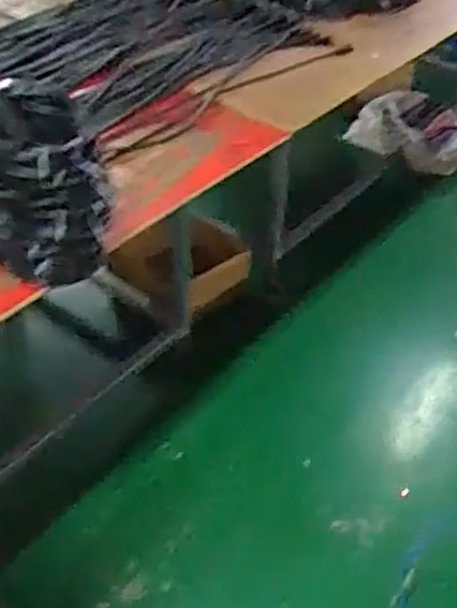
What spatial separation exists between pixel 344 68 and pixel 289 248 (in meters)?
0.857

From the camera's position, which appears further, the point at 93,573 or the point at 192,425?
the point at 192,425

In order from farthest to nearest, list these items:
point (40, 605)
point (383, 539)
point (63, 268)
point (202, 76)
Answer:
point (202, 76)
point (383, 539)
point (40, 605)
point (63, 268)

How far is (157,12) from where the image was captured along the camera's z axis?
85.69 inches

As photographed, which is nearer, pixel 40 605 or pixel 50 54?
pixel 40 605

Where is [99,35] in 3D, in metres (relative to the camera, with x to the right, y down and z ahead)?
(-0.391, -0.810, 2.197)

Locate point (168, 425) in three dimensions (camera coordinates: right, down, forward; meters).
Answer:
(-0.175, 0.359, 1.992)

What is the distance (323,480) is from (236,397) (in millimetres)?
371

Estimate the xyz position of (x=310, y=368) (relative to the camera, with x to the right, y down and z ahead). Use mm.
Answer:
(262, 206, 2150)

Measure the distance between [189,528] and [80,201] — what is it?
3.180ft

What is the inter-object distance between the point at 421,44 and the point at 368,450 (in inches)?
53.57

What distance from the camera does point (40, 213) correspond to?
1.256m

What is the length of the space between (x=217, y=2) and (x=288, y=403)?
122.2 cm

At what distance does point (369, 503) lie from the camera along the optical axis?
179.4 centimetres

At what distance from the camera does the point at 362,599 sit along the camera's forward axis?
1584 mm

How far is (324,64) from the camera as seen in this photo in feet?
6.626

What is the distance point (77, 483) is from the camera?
1.850 metres

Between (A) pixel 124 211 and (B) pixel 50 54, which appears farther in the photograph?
(B) pixel 50 54

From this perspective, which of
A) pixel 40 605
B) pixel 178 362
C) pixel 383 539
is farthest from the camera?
pixel 178 362

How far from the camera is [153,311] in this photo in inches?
92.09

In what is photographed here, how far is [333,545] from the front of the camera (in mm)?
1715

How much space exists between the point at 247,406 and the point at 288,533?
16.42 inches

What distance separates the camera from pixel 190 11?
214.9cm
